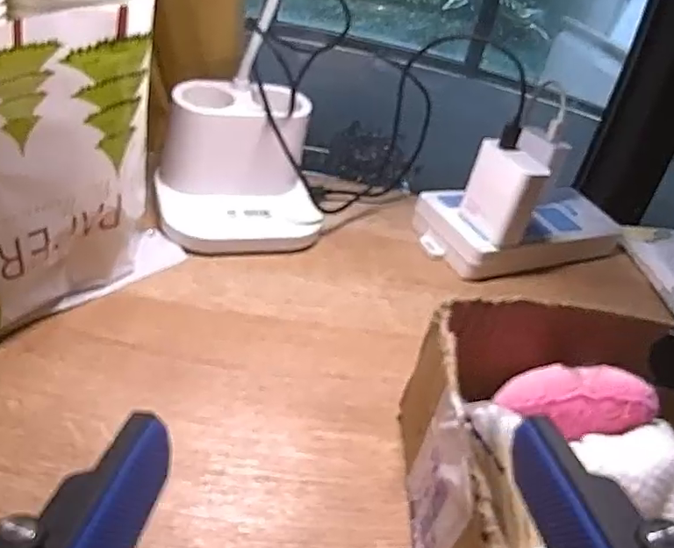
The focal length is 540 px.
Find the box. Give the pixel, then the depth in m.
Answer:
[441,490], 0.168 m

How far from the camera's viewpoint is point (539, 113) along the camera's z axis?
0.53m

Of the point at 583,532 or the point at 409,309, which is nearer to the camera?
the point at 583,532

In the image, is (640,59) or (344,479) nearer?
(344,479)

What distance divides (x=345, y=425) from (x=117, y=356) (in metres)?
0.11

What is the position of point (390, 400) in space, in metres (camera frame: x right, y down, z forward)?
(0.025, 0.060, 0.252)

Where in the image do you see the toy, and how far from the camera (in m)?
(582, 397), 0.199 m

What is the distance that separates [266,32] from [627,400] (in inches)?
11.13

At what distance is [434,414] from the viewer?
0.19 m

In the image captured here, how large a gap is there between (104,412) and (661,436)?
0.740 feet

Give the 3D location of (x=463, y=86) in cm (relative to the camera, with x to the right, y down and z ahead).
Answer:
(12.5, -18.5, 49.7)

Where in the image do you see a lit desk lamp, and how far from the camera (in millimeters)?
(244,181), 330 millimeters

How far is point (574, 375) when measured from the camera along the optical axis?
8.10 inches

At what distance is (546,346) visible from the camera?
232 mm

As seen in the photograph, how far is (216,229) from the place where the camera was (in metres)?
0.31

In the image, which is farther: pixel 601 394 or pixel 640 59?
pixel 640 59

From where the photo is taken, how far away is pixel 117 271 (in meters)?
0.26

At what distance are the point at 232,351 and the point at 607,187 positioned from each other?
0.46 m

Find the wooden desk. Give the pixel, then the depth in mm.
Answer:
(270,419), 226 mm

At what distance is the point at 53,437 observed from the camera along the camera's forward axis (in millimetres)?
187

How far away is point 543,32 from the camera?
0.47 metres
